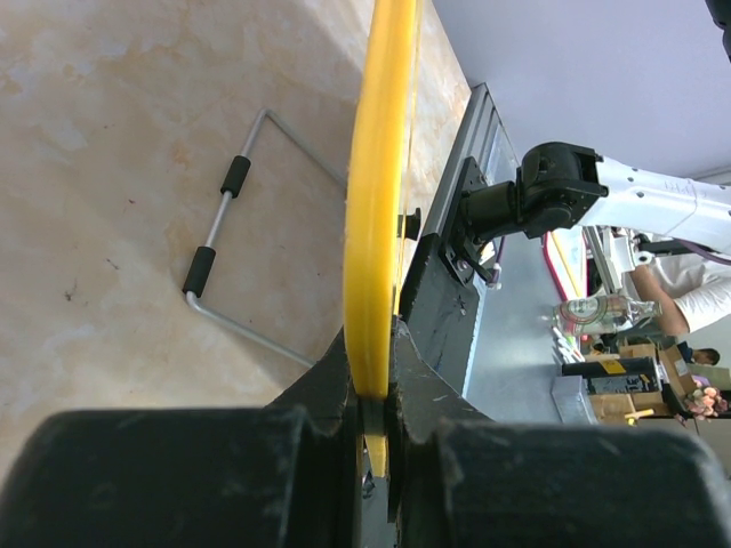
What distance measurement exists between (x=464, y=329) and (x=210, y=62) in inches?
13.98

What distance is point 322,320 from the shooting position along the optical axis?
31.2cm

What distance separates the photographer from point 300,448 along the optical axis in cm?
3.7

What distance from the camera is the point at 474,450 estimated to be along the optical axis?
0.105 feet

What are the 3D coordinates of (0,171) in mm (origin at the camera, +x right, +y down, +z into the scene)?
(-146, -40, 173)

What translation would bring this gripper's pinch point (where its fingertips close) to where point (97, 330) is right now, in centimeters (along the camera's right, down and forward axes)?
(-12.0, 0.5, 4.3)

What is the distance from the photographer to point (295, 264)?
300 millimetres

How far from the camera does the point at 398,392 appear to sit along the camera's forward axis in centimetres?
8.6

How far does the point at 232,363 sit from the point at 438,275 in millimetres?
270

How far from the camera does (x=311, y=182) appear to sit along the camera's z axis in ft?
1.078

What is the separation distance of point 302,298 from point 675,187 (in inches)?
16.13

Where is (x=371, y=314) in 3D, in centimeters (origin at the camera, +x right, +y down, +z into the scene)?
(0.0, 0.6, 6.7)

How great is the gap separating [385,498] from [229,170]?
0.239 meters

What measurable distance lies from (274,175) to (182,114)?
69mm

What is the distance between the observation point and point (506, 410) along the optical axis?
1.851ft

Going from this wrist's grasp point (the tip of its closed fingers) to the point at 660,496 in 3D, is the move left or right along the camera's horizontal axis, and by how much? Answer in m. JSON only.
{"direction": "right", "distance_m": 0.019}

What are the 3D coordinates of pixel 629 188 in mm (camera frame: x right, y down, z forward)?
(265, -88, 454)

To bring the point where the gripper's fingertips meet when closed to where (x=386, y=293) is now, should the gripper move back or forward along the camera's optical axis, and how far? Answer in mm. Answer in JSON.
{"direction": "back", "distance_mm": 83}

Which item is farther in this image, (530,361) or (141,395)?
(530,361)

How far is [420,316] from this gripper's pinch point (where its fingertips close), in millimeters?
278

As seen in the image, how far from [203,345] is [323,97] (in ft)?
0.741

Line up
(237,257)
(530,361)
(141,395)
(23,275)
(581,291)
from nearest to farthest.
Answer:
(23,275)
(141,395)
(237,257)
(530,361)
(581,291)

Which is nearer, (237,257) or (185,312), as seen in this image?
(185,312)

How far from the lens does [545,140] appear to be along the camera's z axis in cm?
79.7

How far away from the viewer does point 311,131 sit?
339 millimetres

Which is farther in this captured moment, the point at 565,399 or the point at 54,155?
the point at 565,399

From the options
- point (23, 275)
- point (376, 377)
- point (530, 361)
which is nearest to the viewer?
point (376, 377)
